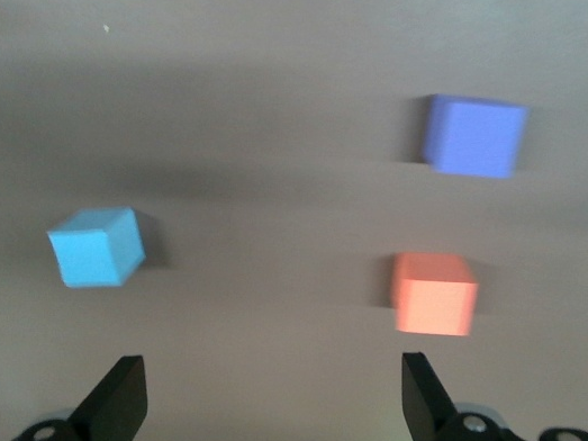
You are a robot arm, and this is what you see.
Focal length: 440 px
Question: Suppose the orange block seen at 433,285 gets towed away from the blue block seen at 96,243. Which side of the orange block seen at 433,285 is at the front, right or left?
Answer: right

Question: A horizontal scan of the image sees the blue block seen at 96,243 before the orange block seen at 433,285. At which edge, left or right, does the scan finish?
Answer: right

